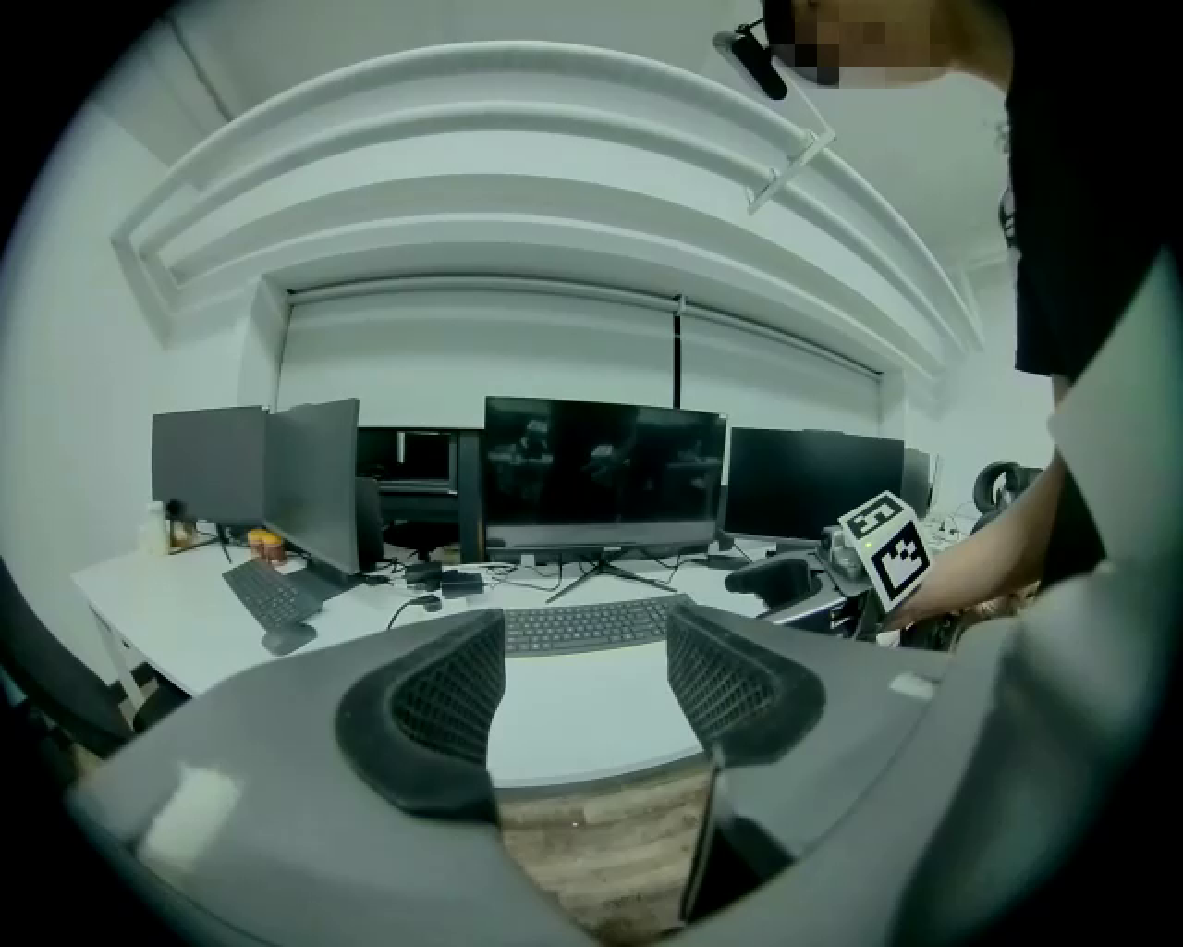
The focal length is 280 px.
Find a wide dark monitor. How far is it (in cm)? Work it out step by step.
Pixel: (577, 474)
Opposite edges: (600, 548), (606, 404)
Size in pixels = √((606 - 600)² + (548 - 404)²) = 144 px
Real size ≈ 35.4 cm
Depth = focal length · real size / size in pixels = 280 · 35.4 / 144 = 68.8 cm
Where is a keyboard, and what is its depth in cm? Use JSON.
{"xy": [577, 629], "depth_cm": 49.5}
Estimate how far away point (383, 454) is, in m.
1.040
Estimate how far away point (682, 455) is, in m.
0.701
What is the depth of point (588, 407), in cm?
63.4
